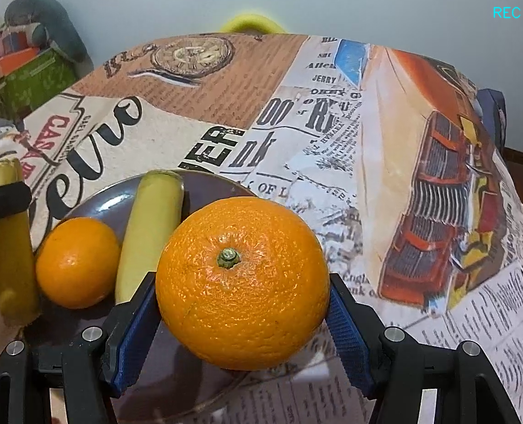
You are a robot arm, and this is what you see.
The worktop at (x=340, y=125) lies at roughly 283 millimetres from the camera.
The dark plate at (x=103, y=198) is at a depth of 214 millimetres.
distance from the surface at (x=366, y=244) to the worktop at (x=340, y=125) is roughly 149 millimetres
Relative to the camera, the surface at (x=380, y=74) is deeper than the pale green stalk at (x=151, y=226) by 158 millimetres.
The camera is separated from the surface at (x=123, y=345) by 69 millimetres.
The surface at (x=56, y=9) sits 826 millimetres from the camera.
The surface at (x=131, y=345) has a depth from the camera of 73 millimetres.
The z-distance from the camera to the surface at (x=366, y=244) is 187 millimetres.
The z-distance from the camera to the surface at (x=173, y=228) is 174 millimetres.
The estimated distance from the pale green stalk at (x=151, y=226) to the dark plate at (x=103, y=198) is 85 millimetres.
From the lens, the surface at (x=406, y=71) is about 315 millimetres away.
